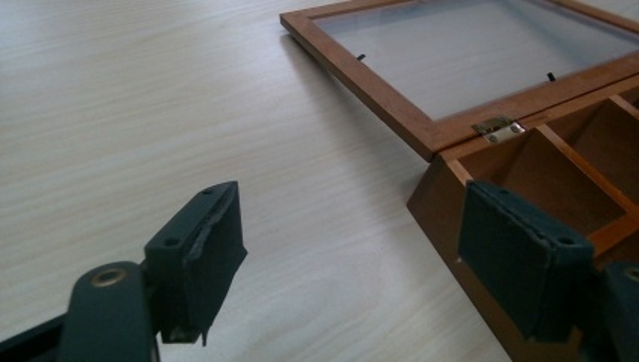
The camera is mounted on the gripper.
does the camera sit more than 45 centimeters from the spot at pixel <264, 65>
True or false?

false

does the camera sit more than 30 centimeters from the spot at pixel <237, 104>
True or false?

false

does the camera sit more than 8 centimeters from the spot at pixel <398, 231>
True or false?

true

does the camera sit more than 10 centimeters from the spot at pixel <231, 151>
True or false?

true

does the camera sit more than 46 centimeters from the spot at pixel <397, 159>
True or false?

false

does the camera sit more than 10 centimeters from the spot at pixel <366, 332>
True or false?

true

